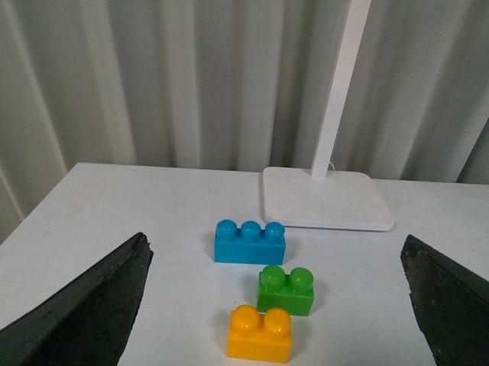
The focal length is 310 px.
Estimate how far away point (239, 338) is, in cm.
29.6
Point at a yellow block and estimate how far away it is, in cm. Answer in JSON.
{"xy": [260, 337], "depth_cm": 29.6}
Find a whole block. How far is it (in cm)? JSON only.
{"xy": [248, 244], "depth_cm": 40.5}
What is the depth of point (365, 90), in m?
0.614
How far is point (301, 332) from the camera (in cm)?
34.4
